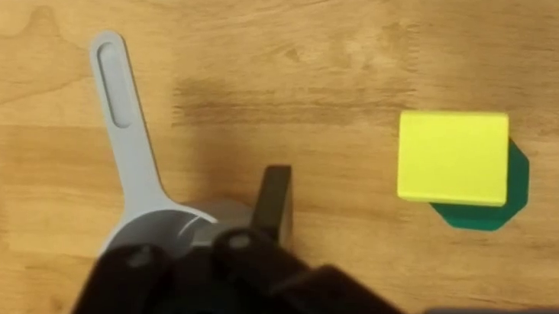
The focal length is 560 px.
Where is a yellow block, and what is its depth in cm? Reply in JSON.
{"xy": [453, 143], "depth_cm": 17.7}
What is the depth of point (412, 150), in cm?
18.0
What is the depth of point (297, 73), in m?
0.299
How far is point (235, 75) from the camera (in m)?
0.307
